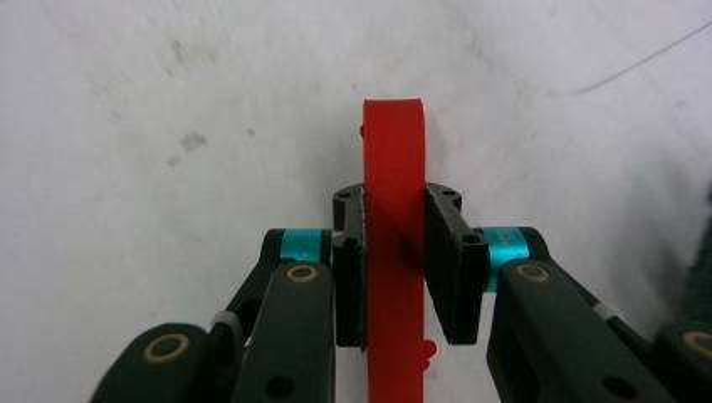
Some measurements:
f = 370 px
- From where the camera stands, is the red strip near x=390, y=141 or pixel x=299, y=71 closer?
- The red strip near x=390, y=141.
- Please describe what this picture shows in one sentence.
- A black robotic gripper with teal bands holds a long red object between its two jaws above a pale, slightly marked surface.
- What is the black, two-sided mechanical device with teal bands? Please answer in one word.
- Gripper
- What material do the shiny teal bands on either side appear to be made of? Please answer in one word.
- Metal
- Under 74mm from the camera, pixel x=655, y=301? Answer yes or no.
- No.
